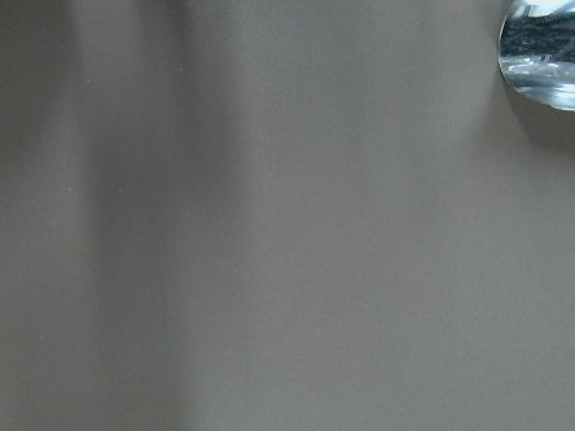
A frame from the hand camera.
- Depth reading at the surface at <301, 144>? A rough figure will do.
- 308 millimeters
- distance camera the surface at <360, 355>
A rough figure will do.
- 306 millimeters
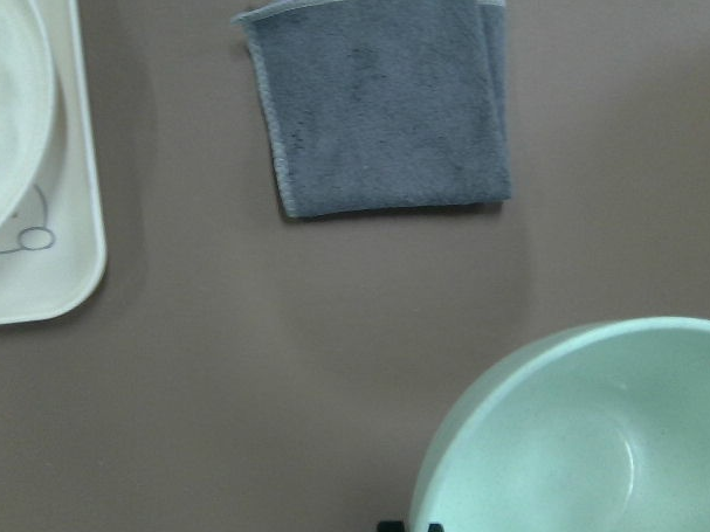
- Depth reading at the surface at <145, 191>? A rough figure will do.
- 288 millimeters
- distance camera the surface at <607, 36>
A rough figure will do.
- 300 millimeters
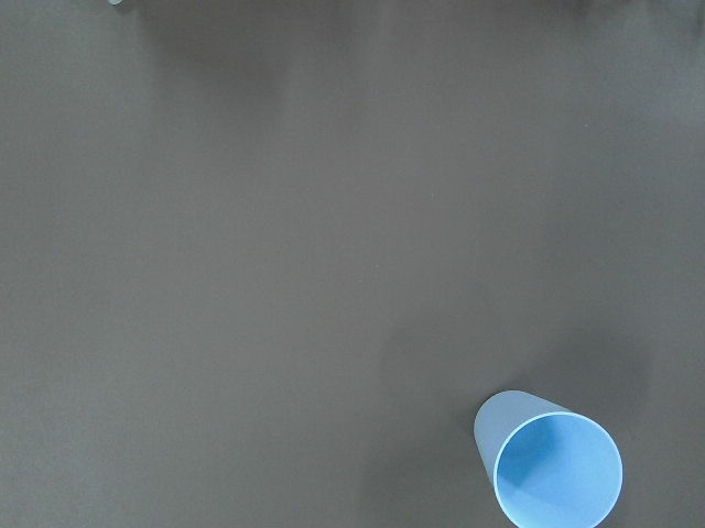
- Depth reading at the surface at <423, 459>? A rough figure will do.
- 377 millimeters
- distance camera the surface at <532, 369>
A rough figure will do.
- 379 millimeters
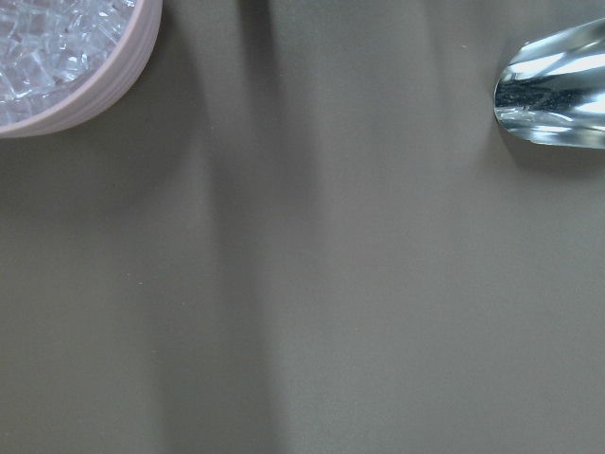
- Depth reading at the surface at <136, 227>? A rough figure will do.
- 328 millimeters
- distance camera the surface at <129, 418>
A rough figure will do.
- 326 millimeters
